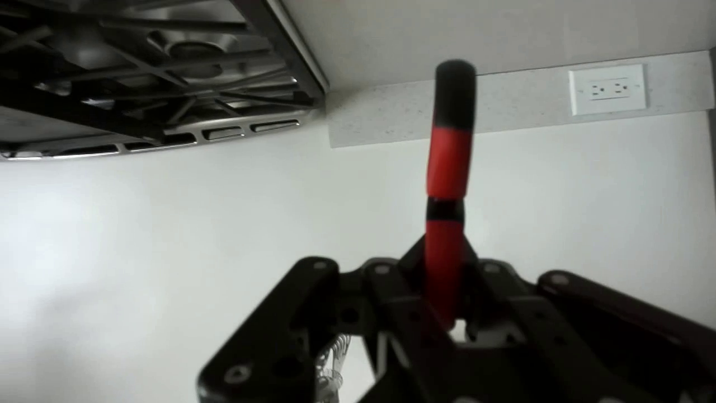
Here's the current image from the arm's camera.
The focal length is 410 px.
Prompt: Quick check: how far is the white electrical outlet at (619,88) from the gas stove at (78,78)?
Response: 83.8cm or so.

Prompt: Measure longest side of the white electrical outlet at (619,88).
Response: Estimated 12.9cm.

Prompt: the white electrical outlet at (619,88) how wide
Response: I'd put it at 7.9cm.

